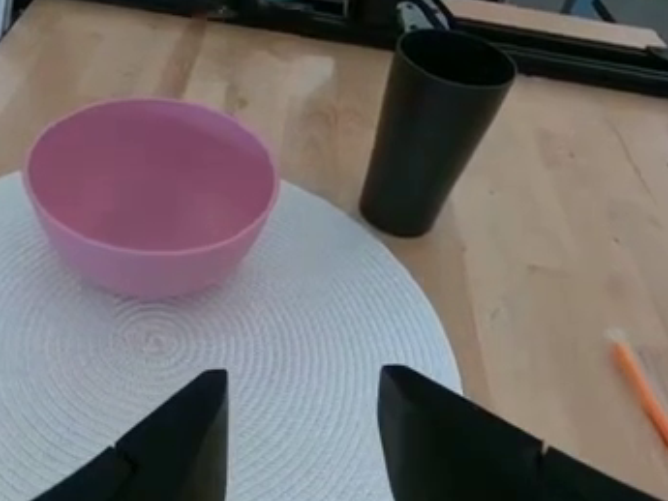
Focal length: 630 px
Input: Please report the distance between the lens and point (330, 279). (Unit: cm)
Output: Roughly 42 cm from the viewpoint.
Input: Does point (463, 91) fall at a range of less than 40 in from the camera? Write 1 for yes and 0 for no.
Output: 1
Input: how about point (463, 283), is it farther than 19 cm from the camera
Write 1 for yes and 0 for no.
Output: 1
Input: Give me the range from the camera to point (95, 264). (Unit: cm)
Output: That's 32 cm.
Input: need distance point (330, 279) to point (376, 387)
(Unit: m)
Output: Roughly 0.09 m in a straight line.
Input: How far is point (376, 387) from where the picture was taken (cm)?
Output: Roughly 37 cm.
